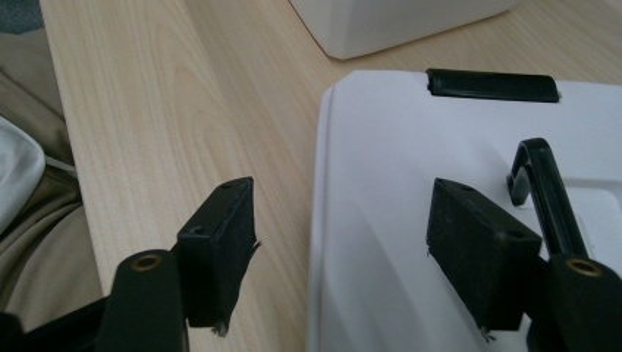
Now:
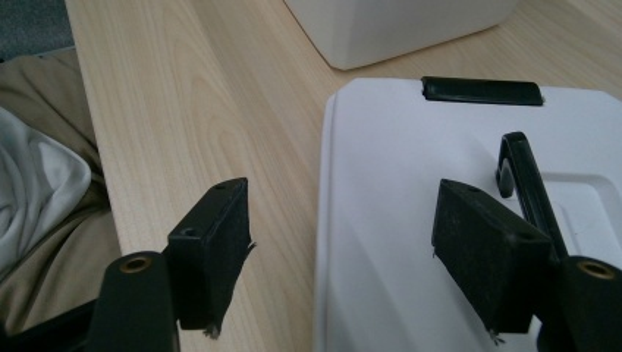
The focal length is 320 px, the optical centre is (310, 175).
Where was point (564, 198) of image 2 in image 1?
[579, 207]
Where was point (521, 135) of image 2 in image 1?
[542, 142]
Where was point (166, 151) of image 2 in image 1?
[146, 149]
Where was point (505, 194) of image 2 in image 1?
[517, 202]
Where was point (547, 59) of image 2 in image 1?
[561, 49]
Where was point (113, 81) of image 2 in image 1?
[88, 70]
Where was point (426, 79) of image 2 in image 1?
[431, 72]
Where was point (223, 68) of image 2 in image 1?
[210, 56]
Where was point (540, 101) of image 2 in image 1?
[556, 98]
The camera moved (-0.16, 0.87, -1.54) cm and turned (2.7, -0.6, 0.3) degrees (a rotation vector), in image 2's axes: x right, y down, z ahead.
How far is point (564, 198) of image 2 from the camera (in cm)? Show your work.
In image 1: (579, 207)
Lens distortion: small
Corrected for the turn = (579, 207) rotated by (-2.7, 0.6, -0.3) degrees = (587, 221)
Shift in x = 587 - 564 = 23 px
Pixels from centre = 587 - 310 = 277 px
Depth = (focal length * move right - pixels from centre * move ahead) / shift = (320 * (-0.16) - 277 * (-1.54)) / 23 = (-51.2 - (-426.58)) / 23 = 375.38 / 23 = 16.3 cm
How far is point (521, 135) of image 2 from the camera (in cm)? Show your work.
In image 1: (542, 142)
Lens distortion: small
Corrected for the turn = (542, 142) rotated by (-2.7, 0.6, -0.3) degrees = (546, 156)
Shift in x = 546 - 521 = 25 px
Pixels from centre = 546 - 310 = 236 px
Depth = (focal length * move right - pixels from centre * move ahead) / shift = (320 * (-0.16) - 236 * (-1.54)) / 25 = (-51.2 - (-363.44)) / 25 = 312.24 / 25 = 12.5 cm
